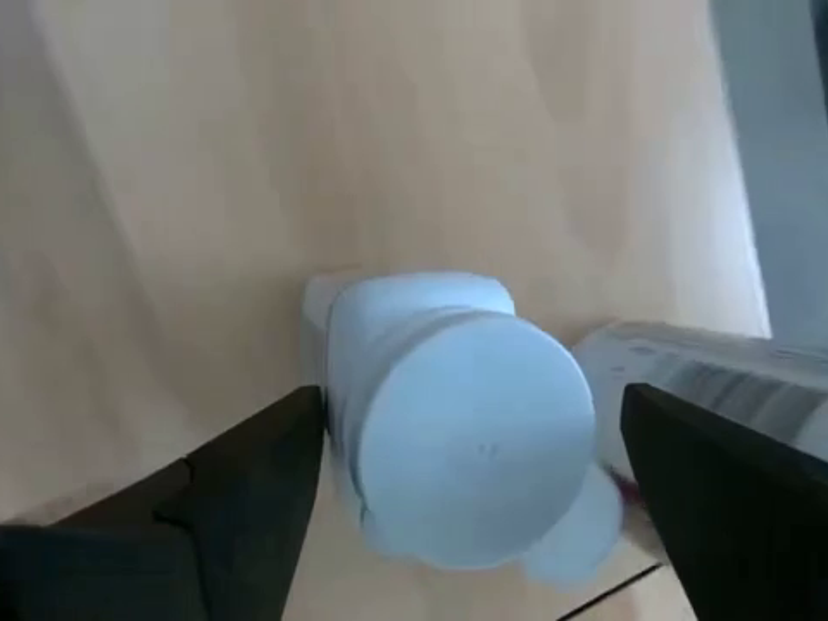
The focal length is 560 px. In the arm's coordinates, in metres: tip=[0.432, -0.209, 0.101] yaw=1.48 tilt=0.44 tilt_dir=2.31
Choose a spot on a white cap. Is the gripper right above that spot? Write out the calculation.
White cap: pixel (459, 439)
Going straight down, the gripper lands at: (483, 406)
Offset right in the picture ≈ -0.012 m
Offset up in the picture ≈ 0.000 m
Picture right, in the arm's axes = (cos(yaw), sin(yaw)) = (cos(1.48), sin(1.48)) = (0.091, 0.996)
Picture up, in the arm's axes = (-sin(yaw), cos(yaw)) = (-0.996, 0.091)
Move = offset right × picture right + offset up × picture up = -0.012 × (0.091, 0.996) + 0.000 × (-0.996, 0.091) = (-0.001, -0.012) m
New position = tip + move = (0.432, -0.209) + (-0.001, -0.012) = (0.431, -0.221) m
Length of the move = √((-0.001)² + (-0.012)²) = 0.012 m
Lined up (within 0.02 m)? 0.012 < 0.02, so yes
